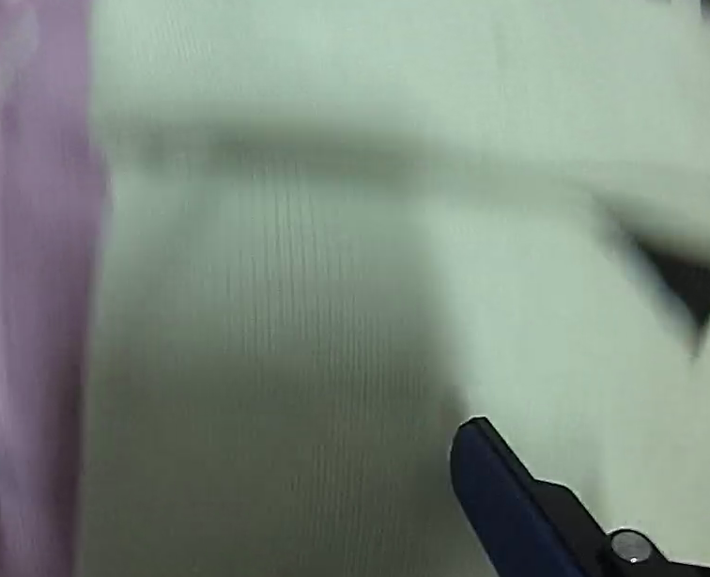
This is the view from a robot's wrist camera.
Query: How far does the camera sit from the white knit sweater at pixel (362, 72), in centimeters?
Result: Close to 15.3 centimeters.
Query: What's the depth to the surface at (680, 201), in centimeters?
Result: Close to 18.2 centimeters.
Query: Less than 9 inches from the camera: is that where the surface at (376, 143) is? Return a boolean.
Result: true
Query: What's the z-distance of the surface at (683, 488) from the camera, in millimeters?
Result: I'd say 148 millimeters.
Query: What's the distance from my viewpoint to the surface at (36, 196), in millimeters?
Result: Around 116 millimeters.
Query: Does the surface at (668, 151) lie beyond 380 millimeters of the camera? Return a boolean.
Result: false
